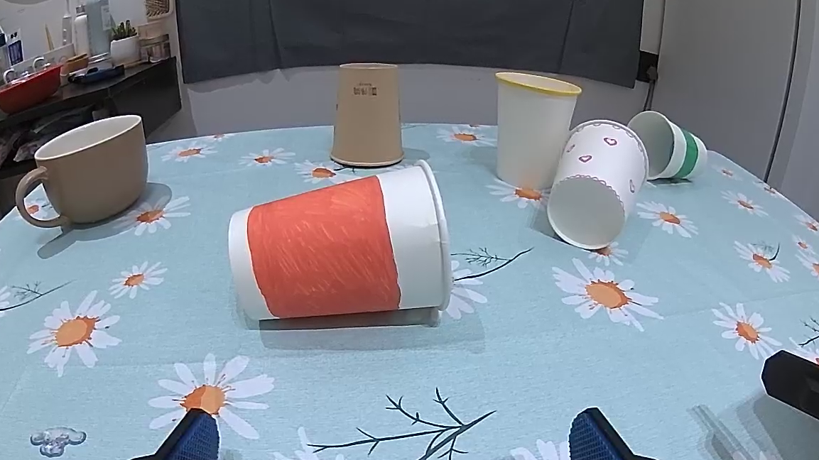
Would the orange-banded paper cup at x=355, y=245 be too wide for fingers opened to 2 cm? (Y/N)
Y
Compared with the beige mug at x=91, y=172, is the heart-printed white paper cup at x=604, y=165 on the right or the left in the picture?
right
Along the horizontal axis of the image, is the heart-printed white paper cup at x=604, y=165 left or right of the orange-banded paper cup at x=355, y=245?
right
